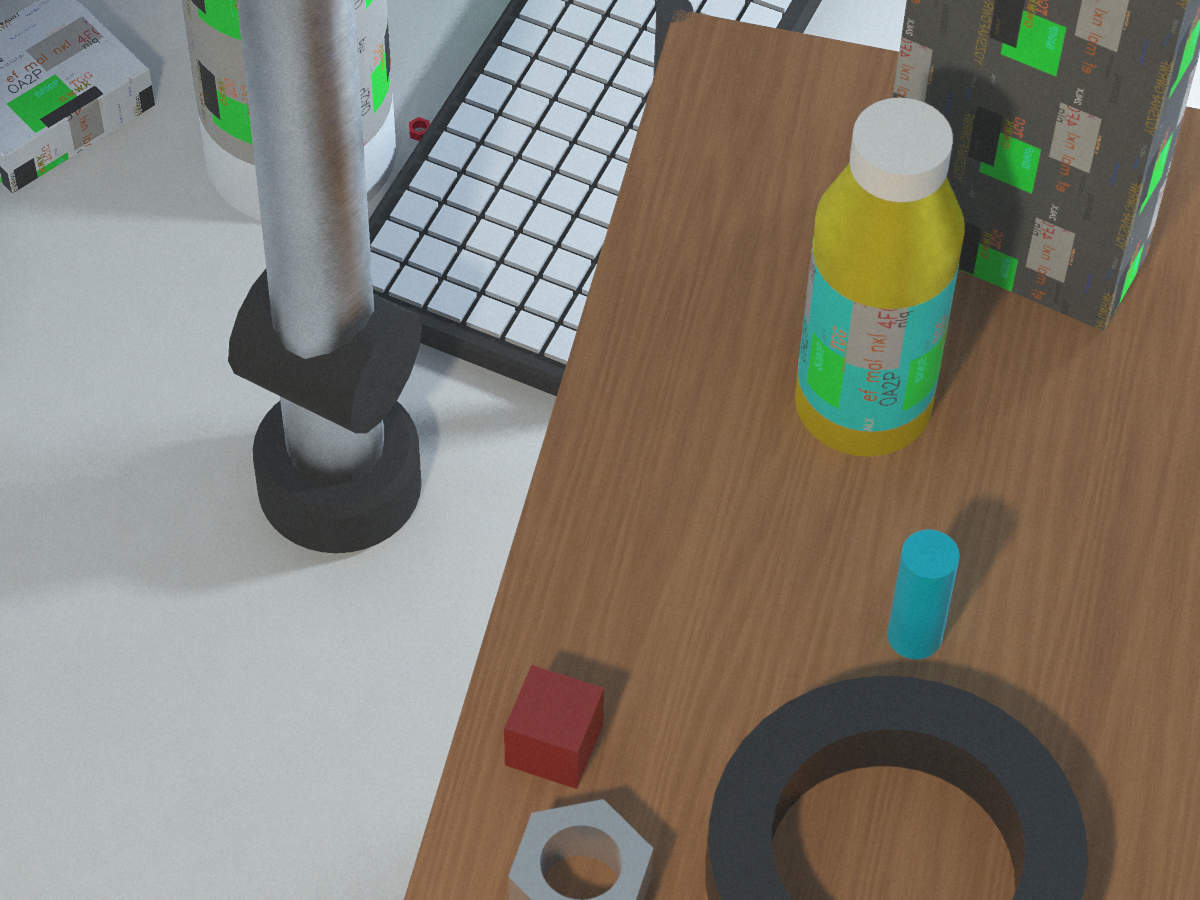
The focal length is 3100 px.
The image puts point (x=359, y=5) at a depth of 4.3ft.
Measured in 3D, the distance from the cube at (x=553, y=726) to the bottle at (x=881, y=284) is 0.6ft.
The depth of the nut at (x=418, y=124) exceeds that of the bottle at (x=881, y=284) by 1.6ft.
The vector from point (x=637, y=17) to the nut at (x=418, y=124) has a length of 0.4ft.
